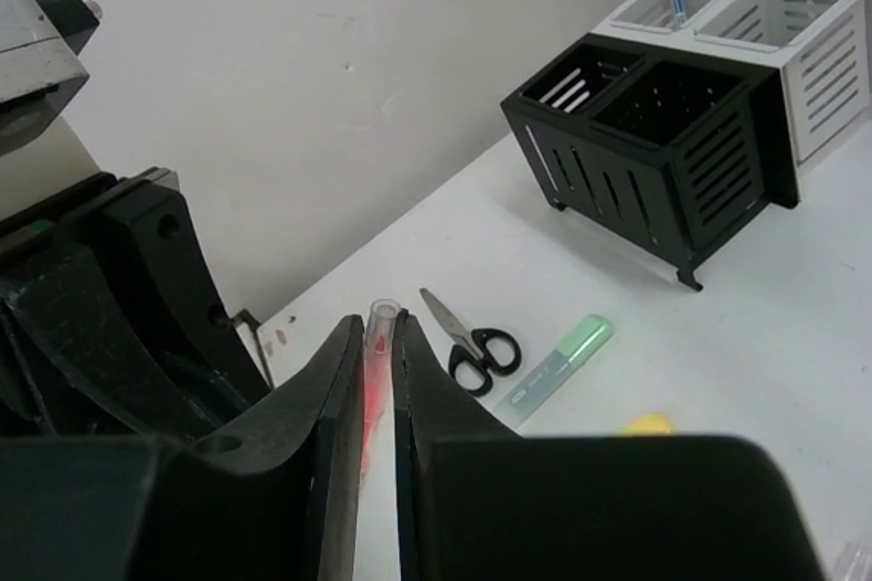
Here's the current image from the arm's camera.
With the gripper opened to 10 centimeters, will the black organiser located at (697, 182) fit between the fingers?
No.
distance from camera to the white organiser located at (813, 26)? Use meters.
Roughly 0.40 meters from the viewpoint.
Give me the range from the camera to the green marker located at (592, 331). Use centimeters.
I'd say 46 centimeters.
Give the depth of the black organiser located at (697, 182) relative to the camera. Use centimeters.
Roughly 42 centimeters from the viewpoint.
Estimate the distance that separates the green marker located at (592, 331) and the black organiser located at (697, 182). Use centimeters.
Roughly 13 centimeters in a straight line.
